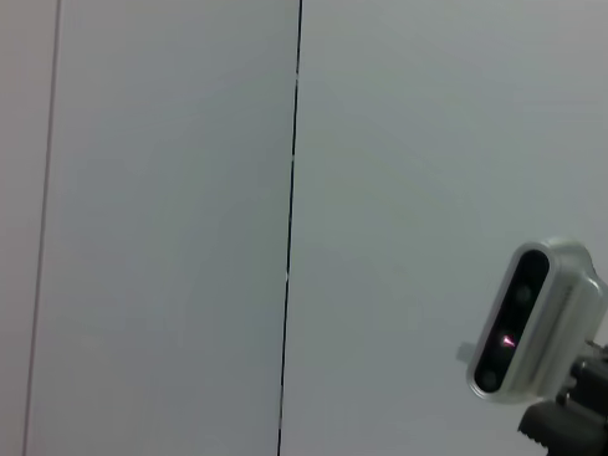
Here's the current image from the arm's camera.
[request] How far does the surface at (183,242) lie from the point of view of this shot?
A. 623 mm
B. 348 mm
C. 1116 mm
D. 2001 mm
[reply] A
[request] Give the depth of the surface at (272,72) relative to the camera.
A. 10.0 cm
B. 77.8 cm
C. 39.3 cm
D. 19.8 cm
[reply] B
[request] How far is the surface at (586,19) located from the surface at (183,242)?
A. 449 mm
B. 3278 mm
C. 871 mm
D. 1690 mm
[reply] A
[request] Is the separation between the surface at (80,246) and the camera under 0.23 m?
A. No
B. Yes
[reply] A
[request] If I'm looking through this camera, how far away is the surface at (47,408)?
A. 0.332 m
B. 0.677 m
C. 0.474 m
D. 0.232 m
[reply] C
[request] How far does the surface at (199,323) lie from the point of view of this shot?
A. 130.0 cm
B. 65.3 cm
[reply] B
